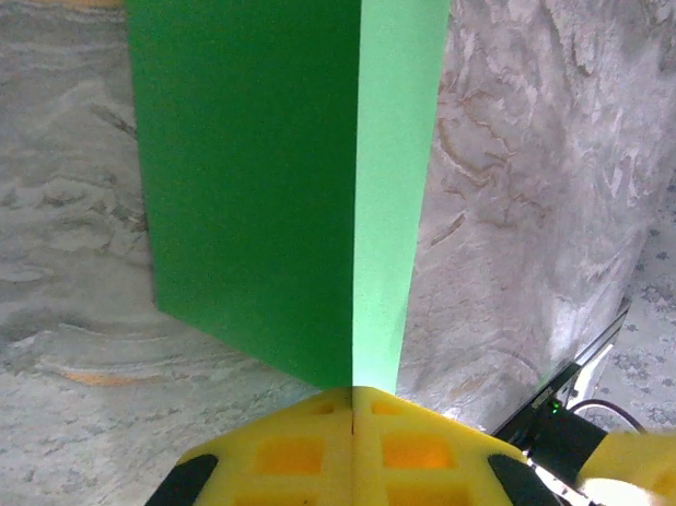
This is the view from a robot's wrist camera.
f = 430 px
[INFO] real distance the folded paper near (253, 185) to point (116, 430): 7.6 cm.
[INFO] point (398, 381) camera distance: 20.1 cm.
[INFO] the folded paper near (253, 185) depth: 7.6 cm.
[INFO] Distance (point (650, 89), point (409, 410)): 35.8 cm.
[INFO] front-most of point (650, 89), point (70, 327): Point (70, 327).
